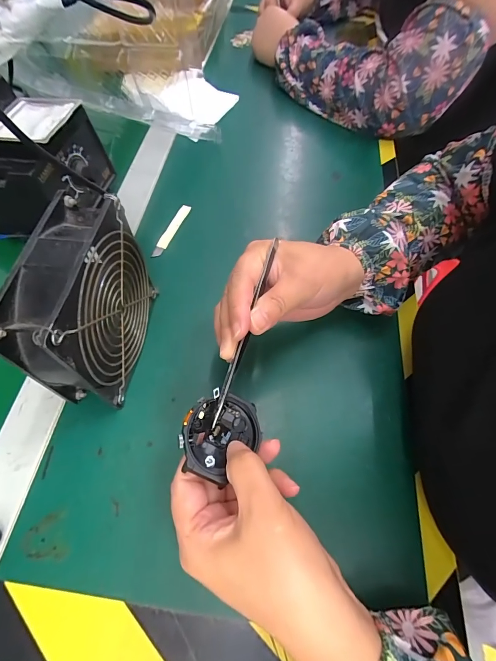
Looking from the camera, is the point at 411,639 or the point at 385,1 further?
the point at 385,1

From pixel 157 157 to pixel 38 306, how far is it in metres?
0.331

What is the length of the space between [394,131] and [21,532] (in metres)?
0.596

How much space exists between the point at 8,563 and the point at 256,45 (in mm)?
813

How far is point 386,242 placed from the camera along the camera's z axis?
10.44 inches

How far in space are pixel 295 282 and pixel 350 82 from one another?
1.304 feet

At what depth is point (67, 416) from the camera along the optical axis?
0.874 feet

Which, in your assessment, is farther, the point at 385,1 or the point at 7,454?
the point at 385,1

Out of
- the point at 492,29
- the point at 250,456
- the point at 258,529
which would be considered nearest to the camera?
the point at 258,529

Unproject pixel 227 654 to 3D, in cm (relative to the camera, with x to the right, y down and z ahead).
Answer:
(-1.3, 19.5, 20.1)

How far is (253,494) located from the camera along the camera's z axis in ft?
0.548

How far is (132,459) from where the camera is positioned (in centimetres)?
25.4

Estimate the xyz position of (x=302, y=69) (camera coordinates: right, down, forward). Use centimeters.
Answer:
(8.4, -40.4, 50.4)

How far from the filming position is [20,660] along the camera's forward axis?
198 millimetres

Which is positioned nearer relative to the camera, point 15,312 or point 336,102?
point 15,312

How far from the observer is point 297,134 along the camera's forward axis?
0.486 m

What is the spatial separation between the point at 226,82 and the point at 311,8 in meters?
0.342

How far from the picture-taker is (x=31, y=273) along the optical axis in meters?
0.193

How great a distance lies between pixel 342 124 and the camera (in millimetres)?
493

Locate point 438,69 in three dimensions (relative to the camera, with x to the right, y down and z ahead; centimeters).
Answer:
(23.6, -32.3, 40.3)

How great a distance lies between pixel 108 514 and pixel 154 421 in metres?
0.069

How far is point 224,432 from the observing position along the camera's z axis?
0.211 metres

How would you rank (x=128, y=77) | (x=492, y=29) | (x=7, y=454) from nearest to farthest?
1. (x=7, y=454)
2. (x=128, y=77)
3. (x=492, y=29)
